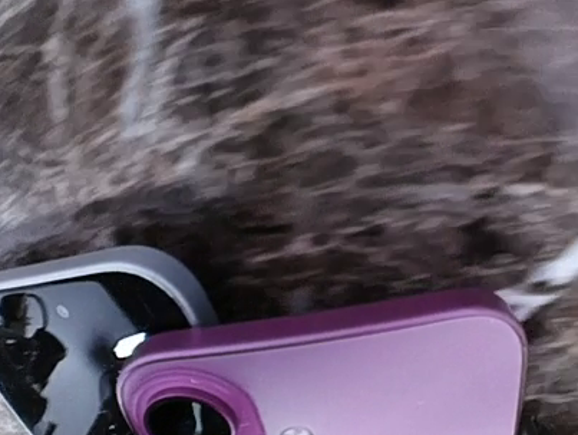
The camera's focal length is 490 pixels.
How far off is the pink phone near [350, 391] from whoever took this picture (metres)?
Estimated at 0.073 m.

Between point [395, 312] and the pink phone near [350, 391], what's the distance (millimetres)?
Straight line: 15 mm.

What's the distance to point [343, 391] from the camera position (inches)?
2.9 in or so.

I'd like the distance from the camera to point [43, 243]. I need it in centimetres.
Roughly 9.6 cm from the viewpoint.

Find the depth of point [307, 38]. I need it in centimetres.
Approximately 6.8 cm.

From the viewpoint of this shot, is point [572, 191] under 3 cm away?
nope

